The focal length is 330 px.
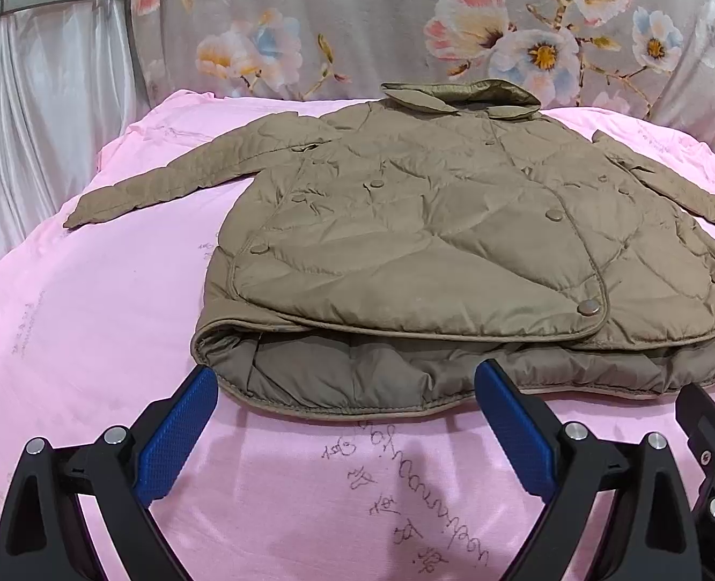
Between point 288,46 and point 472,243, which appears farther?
point 288,46

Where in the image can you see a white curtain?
(22,109)

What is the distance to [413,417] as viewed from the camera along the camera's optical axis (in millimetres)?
154

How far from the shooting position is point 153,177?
42.9cm

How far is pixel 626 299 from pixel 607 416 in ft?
0.228

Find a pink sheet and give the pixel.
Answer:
(76, 323)

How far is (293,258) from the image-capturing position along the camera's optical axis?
0.212 meters

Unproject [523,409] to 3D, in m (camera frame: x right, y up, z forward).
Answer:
(0.048, -0.035, 0.083)

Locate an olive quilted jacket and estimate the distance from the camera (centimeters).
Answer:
(451,243), 20.8 centimeters

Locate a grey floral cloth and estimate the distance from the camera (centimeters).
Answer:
[398, 1], 46.0 centimeters

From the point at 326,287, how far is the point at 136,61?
786 millimetres

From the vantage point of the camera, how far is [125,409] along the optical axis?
156mm

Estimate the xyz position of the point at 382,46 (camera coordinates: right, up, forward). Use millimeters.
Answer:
(57, 503, 549)

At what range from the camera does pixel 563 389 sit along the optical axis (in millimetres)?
136

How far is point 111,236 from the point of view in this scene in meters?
0.323

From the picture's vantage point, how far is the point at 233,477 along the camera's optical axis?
130mm

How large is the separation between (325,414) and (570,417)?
12.8cm

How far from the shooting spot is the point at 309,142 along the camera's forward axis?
0.422 metres

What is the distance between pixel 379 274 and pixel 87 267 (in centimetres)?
32.6

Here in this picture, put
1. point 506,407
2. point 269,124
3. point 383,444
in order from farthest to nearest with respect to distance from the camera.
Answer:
point 269,124 → point 383,444 → point 506,407

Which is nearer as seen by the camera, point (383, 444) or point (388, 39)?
point (383, 444)
